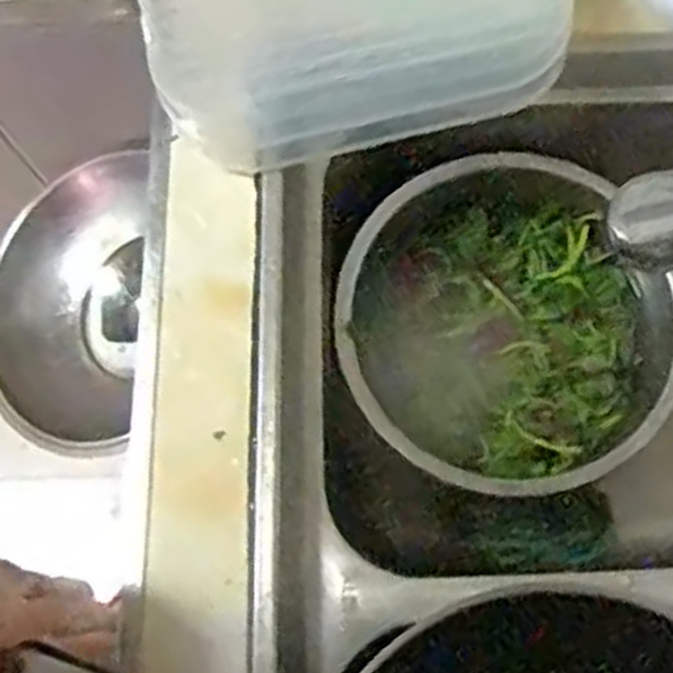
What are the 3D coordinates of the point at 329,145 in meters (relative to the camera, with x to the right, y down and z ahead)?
(-0.005, -0.138, 0.681)

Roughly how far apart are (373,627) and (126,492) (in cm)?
18.6

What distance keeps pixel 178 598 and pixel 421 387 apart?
25.4 cm

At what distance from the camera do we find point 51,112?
1.40 m

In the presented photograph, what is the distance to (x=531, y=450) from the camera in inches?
28.83

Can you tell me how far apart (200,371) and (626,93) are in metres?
0.39

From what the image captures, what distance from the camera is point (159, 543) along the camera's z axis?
0.63m

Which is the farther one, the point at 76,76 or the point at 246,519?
the point at 76,76

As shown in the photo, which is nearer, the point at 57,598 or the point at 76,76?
the point at 57,598

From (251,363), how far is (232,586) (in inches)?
5.66

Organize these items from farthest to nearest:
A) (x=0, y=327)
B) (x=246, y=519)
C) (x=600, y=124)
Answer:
(x=0, y=327) > (x=600, y=124) > (x=246, y=519)

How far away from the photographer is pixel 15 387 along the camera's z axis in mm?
1091

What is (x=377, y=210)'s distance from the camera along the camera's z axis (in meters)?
0.76

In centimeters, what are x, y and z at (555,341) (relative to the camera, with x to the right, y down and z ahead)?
(18.3, 0.4, 77.6)

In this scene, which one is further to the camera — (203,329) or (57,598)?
(203,329)

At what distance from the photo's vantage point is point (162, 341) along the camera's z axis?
670 millimetres

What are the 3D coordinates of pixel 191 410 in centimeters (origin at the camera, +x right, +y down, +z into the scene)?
(-9.6, 4.9, 65.1)

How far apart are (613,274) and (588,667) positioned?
13.14 inches

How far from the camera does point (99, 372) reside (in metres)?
1.10

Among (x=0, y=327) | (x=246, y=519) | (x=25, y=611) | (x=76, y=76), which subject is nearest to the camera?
(x=25, y=611)

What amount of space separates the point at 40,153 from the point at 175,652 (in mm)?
999

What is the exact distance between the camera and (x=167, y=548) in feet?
2.06

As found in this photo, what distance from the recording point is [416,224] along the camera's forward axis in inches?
31.57
